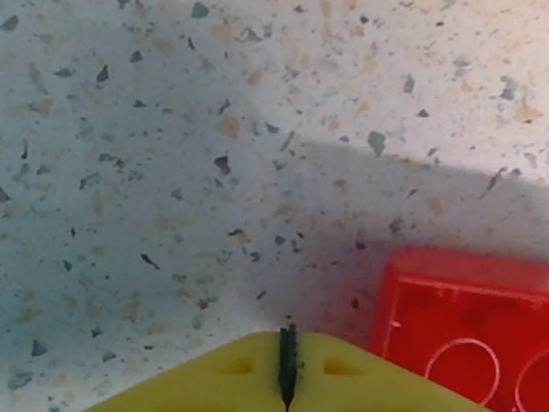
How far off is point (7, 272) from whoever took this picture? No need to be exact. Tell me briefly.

Point (7, 272) lies at roughly 4 in from the camera.

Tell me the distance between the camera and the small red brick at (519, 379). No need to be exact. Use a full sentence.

Judging by eye, the small red brick at (519, 379) is 4 in from the camera.

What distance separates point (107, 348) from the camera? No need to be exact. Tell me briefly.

The distance from the camera to point (107, 348) is 4 in.

